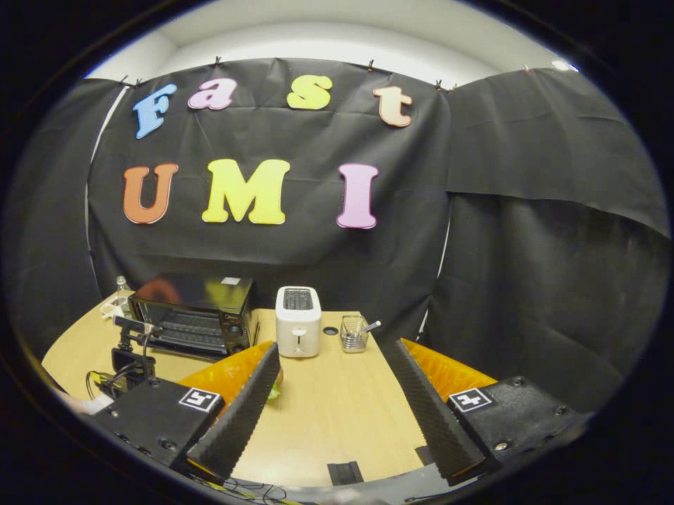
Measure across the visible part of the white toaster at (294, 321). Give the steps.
Physical span ≈ 11.6 cm
Edge pixels: (276, 321), (320, 321)
Span in pixels = 320 − 276 = 44 px
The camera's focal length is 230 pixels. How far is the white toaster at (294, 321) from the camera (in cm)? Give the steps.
Depth = focal length × physical span / span in pixels = 230 × 11.6 / 44 = 60.6 cm
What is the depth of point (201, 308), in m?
0.456
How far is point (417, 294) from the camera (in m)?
1.071
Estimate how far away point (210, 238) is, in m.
0.866
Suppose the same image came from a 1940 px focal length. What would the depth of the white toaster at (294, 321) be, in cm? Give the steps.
Depth = focal length × physical span / span in pixels = 1940 × 11.6 / 44 = 511.5 cm
